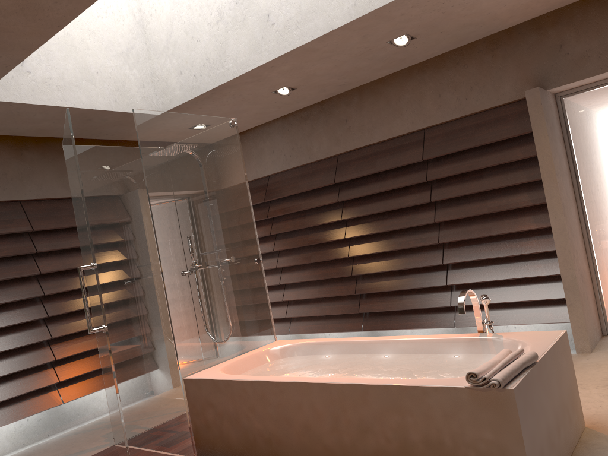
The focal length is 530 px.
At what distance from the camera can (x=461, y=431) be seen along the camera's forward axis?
84.3 inches

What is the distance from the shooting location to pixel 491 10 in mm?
3572

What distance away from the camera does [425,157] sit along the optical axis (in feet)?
15.4

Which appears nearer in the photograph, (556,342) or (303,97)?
(556,342)

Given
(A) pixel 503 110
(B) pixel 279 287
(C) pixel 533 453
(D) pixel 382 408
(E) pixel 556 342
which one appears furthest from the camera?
(B) pixel 279 287

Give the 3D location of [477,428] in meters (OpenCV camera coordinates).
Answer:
(0.69, 0.80, 2.10)

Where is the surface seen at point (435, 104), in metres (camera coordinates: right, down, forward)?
(1.17, -1.09, 4.67)

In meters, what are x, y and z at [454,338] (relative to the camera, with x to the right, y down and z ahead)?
(0.85, 0.63, 2.99)

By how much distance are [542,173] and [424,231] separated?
3.95 ft

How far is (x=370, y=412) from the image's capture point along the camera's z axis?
241cm

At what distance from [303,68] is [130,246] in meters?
1.93

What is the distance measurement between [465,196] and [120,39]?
127 inches

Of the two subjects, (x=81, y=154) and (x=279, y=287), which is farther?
(x=279, y=287)

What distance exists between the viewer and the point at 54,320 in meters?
4.65

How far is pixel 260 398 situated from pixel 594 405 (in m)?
1.85

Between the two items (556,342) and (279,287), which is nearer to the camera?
(556,342)

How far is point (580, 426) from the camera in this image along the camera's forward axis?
8.60ft

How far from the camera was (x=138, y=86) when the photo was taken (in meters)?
4.46

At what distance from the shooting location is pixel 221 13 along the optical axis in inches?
158

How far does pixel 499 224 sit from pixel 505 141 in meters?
0.69

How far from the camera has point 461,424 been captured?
7.01 feet

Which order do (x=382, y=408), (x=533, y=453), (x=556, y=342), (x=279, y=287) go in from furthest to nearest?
1. (x=279, y=287)
2. (x=556, y=342)
3. (x=382, y=408)
4. (x=533, y=453)

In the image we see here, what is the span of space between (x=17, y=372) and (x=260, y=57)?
324 cm
